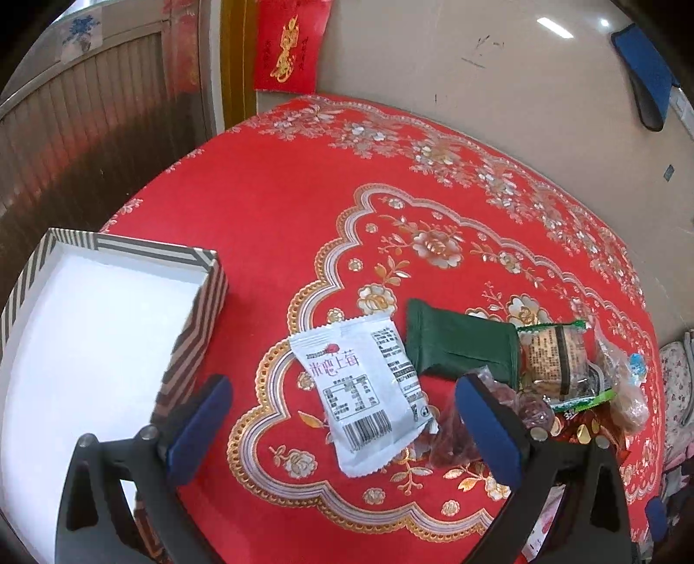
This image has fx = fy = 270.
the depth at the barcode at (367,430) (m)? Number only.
0.117

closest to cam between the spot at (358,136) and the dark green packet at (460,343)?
dark green packet at (460,343)

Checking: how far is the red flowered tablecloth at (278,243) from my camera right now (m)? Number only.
0.195

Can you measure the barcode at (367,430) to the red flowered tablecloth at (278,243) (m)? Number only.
0.144

